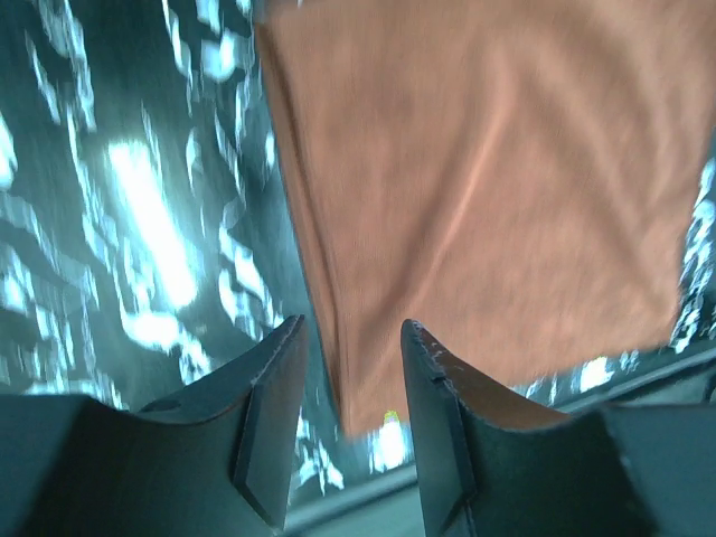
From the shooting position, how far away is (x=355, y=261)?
26.7cm

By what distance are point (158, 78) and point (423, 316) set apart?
206 mm

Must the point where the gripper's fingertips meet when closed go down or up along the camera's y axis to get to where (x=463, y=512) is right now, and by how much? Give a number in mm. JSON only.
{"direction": "down", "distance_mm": 19}

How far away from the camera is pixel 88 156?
0.20 metres

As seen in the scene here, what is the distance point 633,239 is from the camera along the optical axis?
0.33 m

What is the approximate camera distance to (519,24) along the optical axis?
0.779ft

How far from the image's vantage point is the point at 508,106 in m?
0.26

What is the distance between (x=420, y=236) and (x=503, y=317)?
10.0cm

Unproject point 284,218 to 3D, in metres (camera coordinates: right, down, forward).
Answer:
(-0.042, -0.030, 0.245)

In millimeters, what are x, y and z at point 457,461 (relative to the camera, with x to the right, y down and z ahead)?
(14, 28, 63)

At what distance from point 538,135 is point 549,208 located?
5.1cm

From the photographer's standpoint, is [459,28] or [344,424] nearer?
[459,28]

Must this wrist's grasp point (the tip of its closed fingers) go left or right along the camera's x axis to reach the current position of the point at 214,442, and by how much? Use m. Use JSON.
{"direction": "left", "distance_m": 0.016}

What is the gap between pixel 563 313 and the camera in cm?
33.6

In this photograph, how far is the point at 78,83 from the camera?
193 mm

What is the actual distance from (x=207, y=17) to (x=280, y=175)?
79 millimetres

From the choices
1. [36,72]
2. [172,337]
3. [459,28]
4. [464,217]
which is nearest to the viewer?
[36,72]

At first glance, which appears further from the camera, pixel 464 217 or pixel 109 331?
pixel 464 217

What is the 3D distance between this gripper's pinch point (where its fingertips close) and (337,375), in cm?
15.8

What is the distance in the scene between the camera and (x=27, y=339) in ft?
0.76

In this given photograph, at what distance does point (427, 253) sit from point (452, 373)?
0.19 meters

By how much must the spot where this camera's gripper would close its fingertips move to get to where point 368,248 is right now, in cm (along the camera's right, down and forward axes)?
(0.7, -3.4, 11.7)

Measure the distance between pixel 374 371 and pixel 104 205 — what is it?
0.634 ft

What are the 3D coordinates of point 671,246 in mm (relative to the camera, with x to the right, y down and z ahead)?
(246, -20, 340)

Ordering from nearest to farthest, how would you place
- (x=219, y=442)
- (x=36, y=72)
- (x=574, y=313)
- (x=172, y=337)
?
(x=219, y=442) < (x=36, y=72) < (x=172, y=337) < (x=574, y=313)

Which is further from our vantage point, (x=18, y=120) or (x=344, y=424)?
(x=344, y=424)

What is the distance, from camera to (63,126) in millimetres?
198
